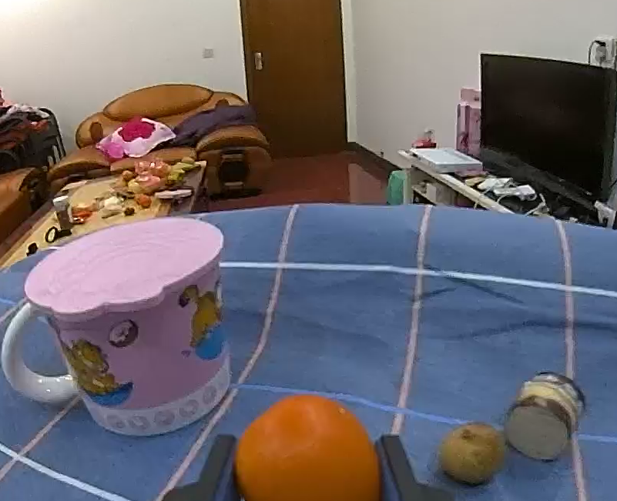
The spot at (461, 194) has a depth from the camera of 6.1 ft.
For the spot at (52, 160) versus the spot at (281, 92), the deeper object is the spot at (281, 92).
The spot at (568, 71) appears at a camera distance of 4.5 ft.
